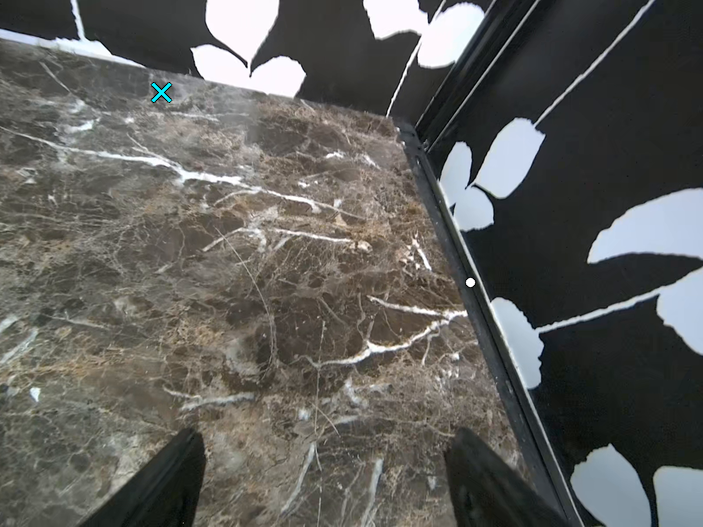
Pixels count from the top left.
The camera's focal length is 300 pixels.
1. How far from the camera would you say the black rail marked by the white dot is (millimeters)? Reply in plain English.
Relative to the camera, the black rail marked by the white dot sits at a depth of 365 millimeters.
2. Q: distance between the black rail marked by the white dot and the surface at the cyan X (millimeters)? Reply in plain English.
The distance from the black rail marked by the white dot to the surface at the cyan X is 406 millimeters.
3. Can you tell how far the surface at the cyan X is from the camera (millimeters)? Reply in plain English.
From the lens, the surface at the cyan X is about 312 millimeters away.
